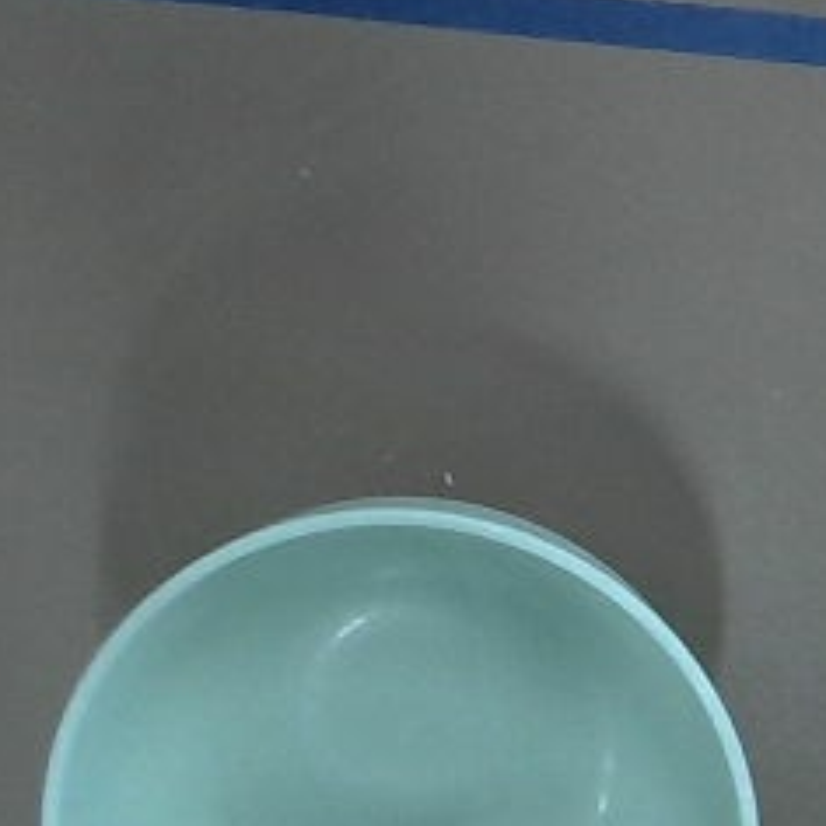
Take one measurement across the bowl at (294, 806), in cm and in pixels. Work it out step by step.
Physical span ~ 13.6 cm
Opposite edges: (43, 806), (754, 806)
Span in pixels = 754 - 43 = 711 px
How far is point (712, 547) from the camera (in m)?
0.352
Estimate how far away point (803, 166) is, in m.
0.334
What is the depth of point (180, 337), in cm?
34.8
